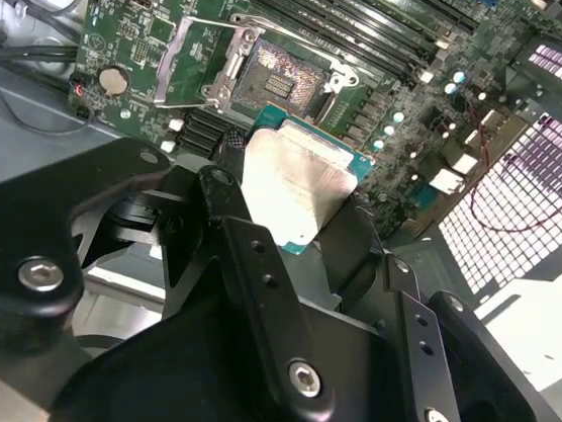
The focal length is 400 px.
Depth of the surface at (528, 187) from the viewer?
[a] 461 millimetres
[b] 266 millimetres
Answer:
b
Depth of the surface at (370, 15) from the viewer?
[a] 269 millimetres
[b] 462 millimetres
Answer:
a
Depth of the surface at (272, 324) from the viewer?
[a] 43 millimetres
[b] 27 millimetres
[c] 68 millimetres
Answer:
c
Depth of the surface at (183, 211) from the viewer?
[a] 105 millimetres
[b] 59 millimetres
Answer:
a
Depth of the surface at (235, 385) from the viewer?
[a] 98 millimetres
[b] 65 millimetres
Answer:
b
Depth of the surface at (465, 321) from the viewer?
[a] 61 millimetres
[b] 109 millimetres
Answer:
b
